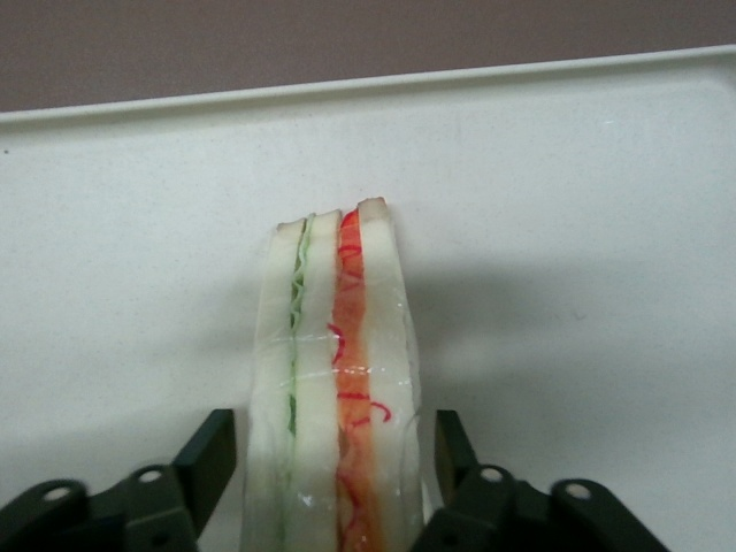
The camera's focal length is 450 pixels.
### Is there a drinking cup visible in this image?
No, there is not.

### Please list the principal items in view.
A wrapped sandwich, a white tray and two black gripper fingers

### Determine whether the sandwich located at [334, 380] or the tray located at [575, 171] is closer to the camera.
sandwich

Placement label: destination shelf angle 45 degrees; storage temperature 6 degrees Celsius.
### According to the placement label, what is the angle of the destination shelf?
45 degrees

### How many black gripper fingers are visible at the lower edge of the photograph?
There are two black gripper fingers visible.

